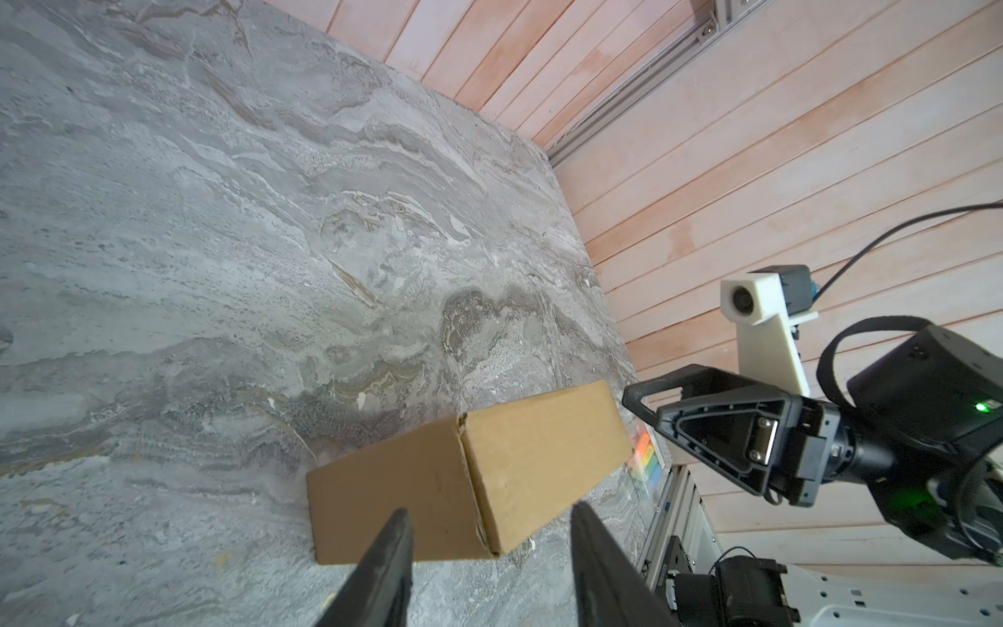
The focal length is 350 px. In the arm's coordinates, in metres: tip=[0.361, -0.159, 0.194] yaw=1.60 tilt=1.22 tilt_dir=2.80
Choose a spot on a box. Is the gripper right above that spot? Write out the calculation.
Box: pixel (462, 477)
Where the gripper would land: (272, 551)
Gap right in the image ≈ 0.015 m
Gap up in the image ≈ 0.017 m
Image right, in the arm's axes = (cos(yaw), sin(yaw)) = (cos(1.60), sin(1.60)) = (-0.029, 1.000)
Image up, in the arm's axes = (-sin(yaw), cos(yaw)) = (-1.000, -0.029)
Move = gap right × image right + gap up × image up = 0.015 × (-0.029, 1.000) + 0.017 × (-1.000, -0.029) = (-0.017, 0.015) m
New position = tip + move = (0.361, -0.159) + (-0.017, 0.015) = (0.344, -0.144) m
Length of the move = √((-0.017)² + 0.015²) = 0.023 m
Lined up (within 0.02 m)? 0.023 ≥ 0.02, so no
